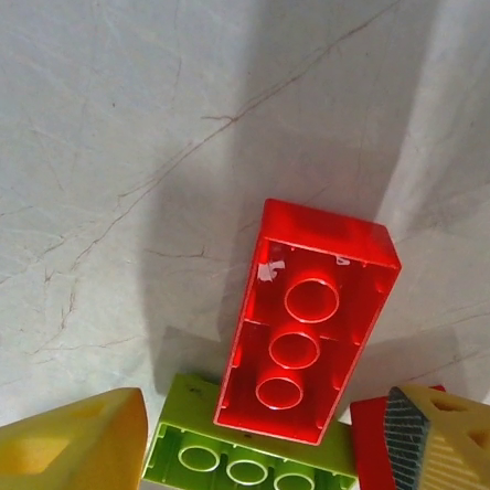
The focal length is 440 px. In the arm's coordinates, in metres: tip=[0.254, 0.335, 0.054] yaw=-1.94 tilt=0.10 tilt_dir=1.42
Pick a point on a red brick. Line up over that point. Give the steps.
Red brick: pixel (304, 322)
Going straight down, the gripper lands at: (273, 347)
Offset right in the picture ≈ 0.008 m
Offset up in the picture ≈ 0.010 m
Picture right, in the arm's axes = (cos(yaw), sin(yaw)) = (cos(-1.94), sin(-1.94)) = (-0.361, -0.933)
Picture up, in the arm's axes = (-sin(yaw), cos(yaw)) = (0.933, -0.361)
Move = offset right × picture right + offset up × picture up = 0.008 × (-0.361, -0.933) + 0.010 × (0.933, -0.361) = (0.006, -0.011) m
Goal = tip + move = (0.254, 0.335) + (0.006, -0.011) = (0.260, 0.324) m
Distance to move = √(0.006² + (-0.011)²) = 0.013 m
Lined up to begin with (within 0.02 m)? 0.013 < 0.02, so yes
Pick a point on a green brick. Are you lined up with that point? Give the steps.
Green brick: pixel (243, 460)
Going straight down, the gripper lands at: (273, 347)
Offset right in the picture ≈ -0.009 m
Offset up in the picture ≈ -0.046 m
Picture right, in the arm's axes = (cos(yaw), sin(yaw)) = (cos(-1.94), sin(-1.94)) = (-0.361, -0.933)
Picture up, in the arm's axes = (-sin(yaw), cos(yaw)) = (0.933, -0.361)
Move = offset right × picture right + offset up × picture up = -0.009 × (-0.361, -0.933) + (-0.046) × (0.933, -0.361) = (-0.040, 0.025) m
Goal = tip + move = (0.254, 0.335) + (-0.040, 0.025) = (0.214, 0.360) m
Distance to move = √((-0.040)² + 0.025²) = 0.047 m
Lined up (within 0.02 m)? 0.047 ≥ 0.02, so no
